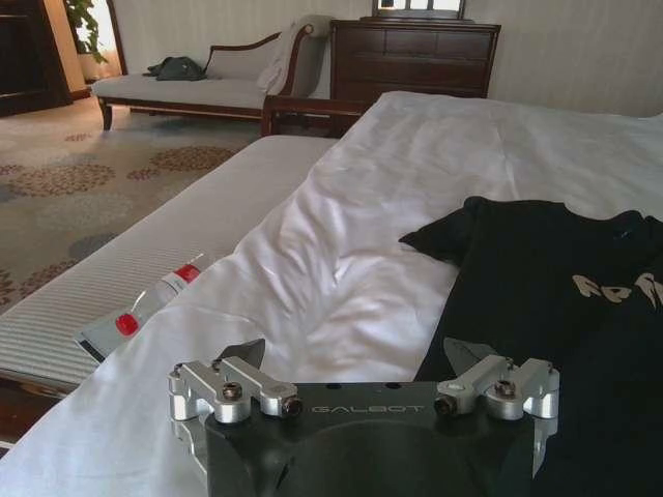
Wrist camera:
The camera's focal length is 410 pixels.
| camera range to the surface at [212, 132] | 3.38 m |
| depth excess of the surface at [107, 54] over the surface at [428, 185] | 3.84 m |
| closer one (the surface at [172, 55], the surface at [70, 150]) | The surface at [70, 150] |
